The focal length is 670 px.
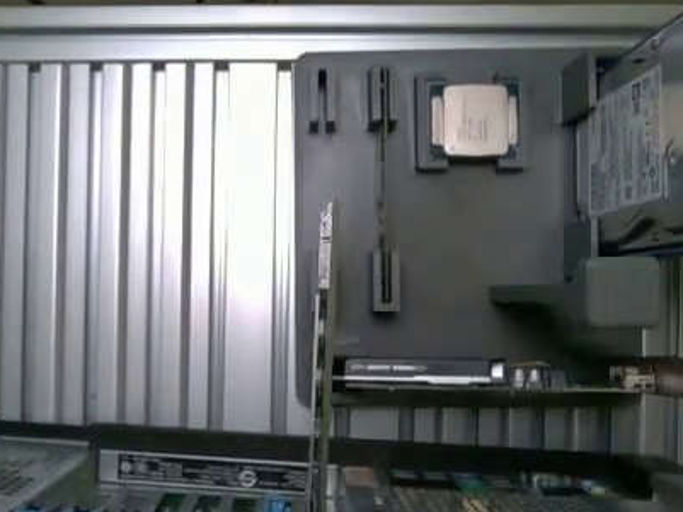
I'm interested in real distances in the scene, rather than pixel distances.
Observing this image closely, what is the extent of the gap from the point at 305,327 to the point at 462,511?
140 millimetres

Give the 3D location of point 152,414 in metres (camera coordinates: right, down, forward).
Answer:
(-0.117, 0.099, 0.402)

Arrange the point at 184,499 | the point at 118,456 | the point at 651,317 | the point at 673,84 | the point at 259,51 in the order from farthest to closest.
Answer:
the point at 259,51, the point at 118,456, the point at 184,499, the point at 673,84, the point at 651,317

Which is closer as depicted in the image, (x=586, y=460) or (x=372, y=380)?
(x=372, y=380)

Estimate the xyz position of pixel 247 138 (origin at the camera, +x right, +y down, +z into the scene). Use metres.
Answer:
(-0.059, -0.074, 0.423)

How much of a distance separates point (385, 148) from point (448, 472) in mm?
195

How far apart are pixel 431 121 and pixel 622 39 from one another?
0.135 m

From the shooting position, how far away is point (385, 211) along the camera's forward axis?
0.411 m

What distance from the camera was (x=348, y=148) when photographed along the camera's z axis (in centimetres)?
41.3

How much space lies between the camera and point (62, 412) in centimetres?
39.9

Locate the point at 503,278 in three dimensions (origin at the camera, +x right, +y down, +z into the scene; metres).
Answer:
(0.096, 0.014, 0.415)

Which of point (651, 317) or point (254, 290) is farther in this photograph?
point (254, 290)

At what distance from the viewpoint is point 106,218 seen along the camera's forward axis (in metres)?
0.411

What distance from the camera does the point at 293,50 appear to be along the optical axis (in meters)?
0.426

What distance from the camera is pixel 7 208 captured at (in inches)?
15.98

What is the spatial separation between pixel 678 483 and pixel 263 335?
235 mm

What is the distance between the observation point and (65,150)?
0.417m

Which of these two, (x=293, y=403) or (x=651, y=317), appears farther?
(x=293, y=403)

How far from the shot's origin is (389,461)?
0.395m

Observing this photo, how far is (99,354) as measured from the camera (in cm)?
40.4

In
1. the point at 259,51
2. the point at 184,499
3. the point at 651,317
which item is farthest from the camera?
the point at 259,51

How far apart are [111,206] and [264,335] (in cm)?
12.6

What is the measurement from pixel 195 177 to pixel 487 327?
0.202 meters
